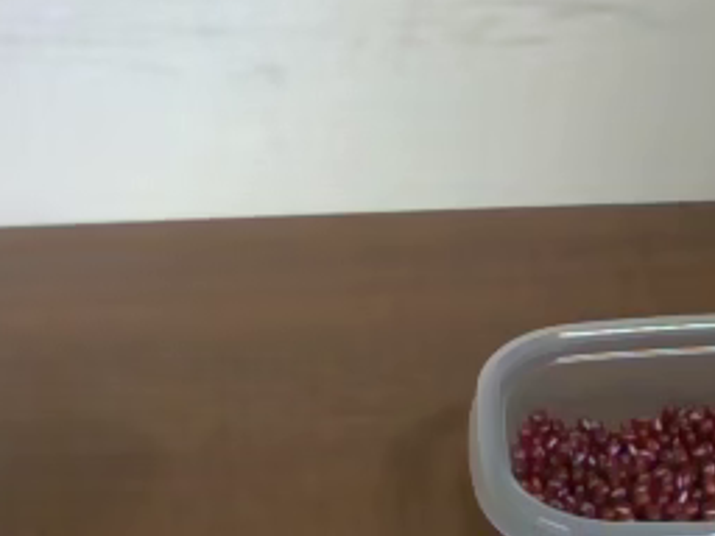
Question: How far do you reckon the point at column 258, row 110 is from the point at column 141, row 188 in centimeters? Leave out the unit.
Answer: 9.8

Question: checking depth order, the point at column 141, row 188 or the point at column 680, row 529 nearer the camera?
Answer: point at column 680, row 529

Question: How far from the camera would you say the point at column 604, row 277 is in centimeters? Leave out the unit.
Answer: 52.3

Question: What's the distance between the point at column 526, row 272 and the point at column 680, row 529 in centimeters? Leave out the unit.
Answer: 30.8

Question: I want the one farther from the camera, the point at column 12, row 392 or the point at column 258, row 110.
Answer: point at column 258, row 110

